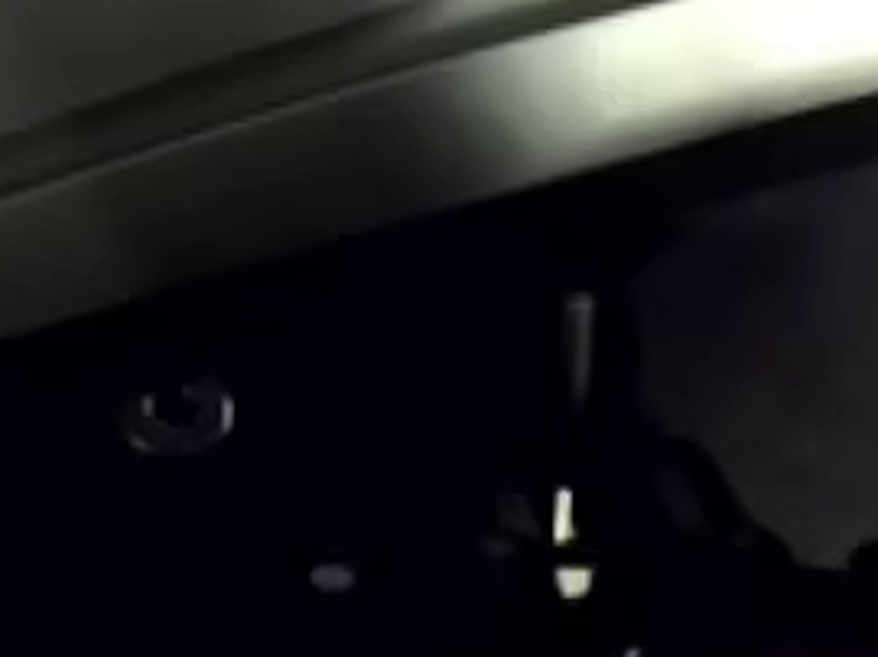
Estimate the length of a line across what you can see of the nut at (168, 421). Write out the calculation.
Actual size ≈ 1.8 cm
Endpoints: (122, 431), (236, 408)
Apparent size = √((236 - 122)² + (431 - 408)²) = 116 px
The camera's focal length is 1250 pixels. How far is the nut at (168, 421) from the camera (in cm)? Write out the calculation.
Distance from the camera = focal length · actual size / apparent size = 1250 · 1.8 / 116 = 19.4 cm
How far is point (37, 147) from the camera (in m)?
0.172
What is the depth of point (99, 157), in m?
0.171
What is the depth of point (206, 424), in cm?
18.4
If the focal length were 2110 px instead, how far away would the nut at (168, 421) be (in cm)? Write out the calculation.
Distance from the camera = focal length · actual size / apparent size = 2110 · 1.8 / 116 = 32.7 cm
